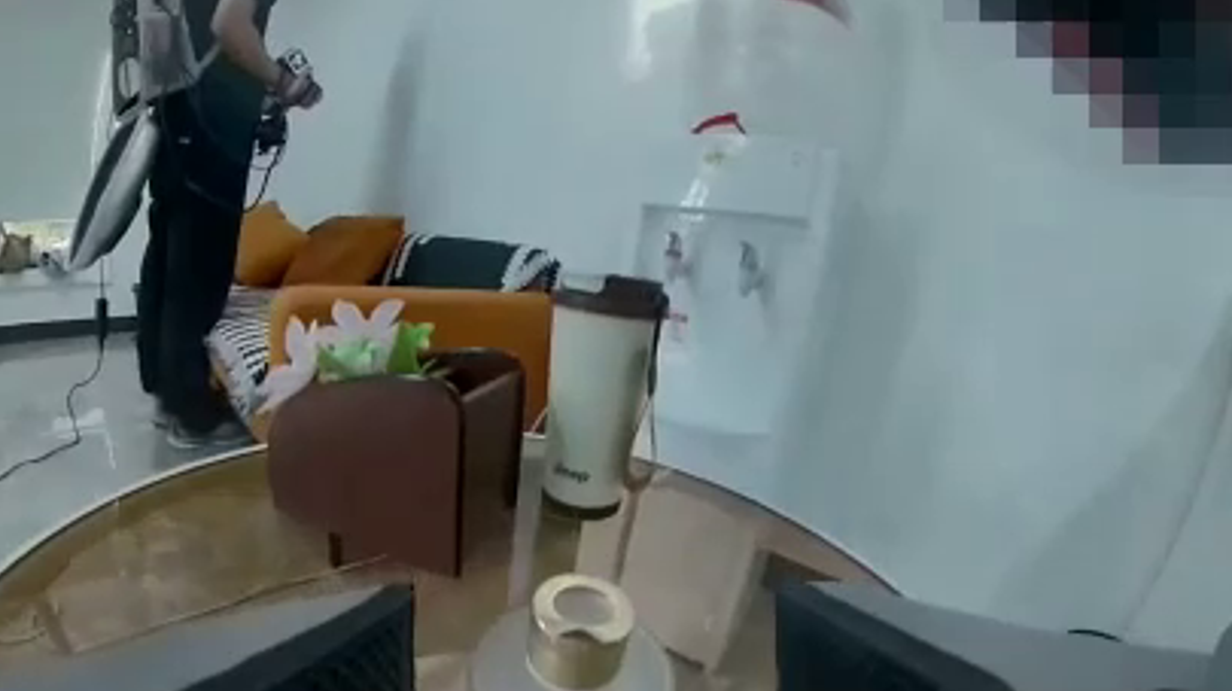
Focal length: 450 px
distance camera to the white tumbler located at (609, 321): 30.8 cm.
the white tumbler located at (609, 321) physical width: 7.0 cm.
